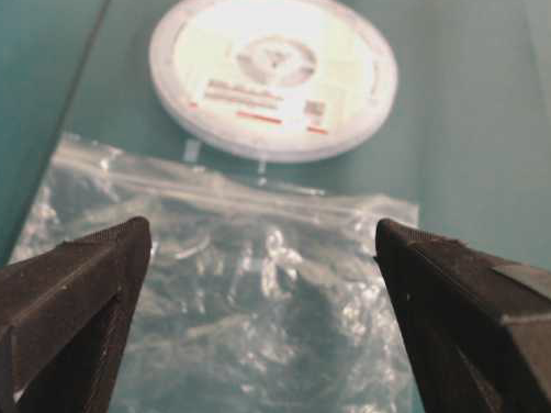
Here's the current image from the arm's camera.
Q: Find the depth of the surface at (492,294). Use inches. Roughly is fine. Spell it out.
A: four inches
Q: Compute the depth difference, the surface at (298,116) minus the surface at (205,412). Use inches. Roughly is fine. Spell it out.
A: four inches
Q: What's the camera depth reading for the surface at (491,34)? Use inches. Roughly is fine. Spell it out.
A: twenty inches
